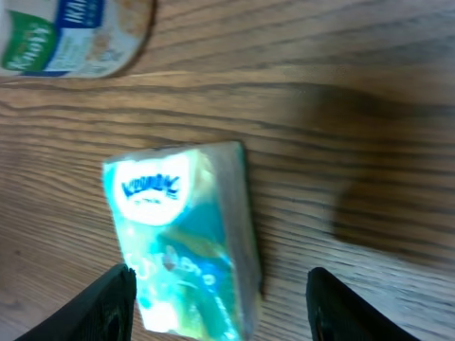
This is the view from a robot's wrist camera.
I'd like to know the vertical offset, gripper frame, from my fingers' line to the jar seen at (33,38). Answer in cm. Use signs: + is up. +6.9
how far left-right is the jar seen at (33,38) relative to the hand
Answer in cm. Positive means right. -5.7
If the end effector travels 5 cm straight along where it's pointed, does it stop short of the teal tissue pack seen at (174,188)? no
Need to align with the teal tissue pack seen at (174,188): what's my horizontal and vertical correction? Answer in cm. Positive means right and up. (-1.8, +2.2)
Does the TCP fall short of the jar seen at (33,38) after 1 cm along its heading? yes
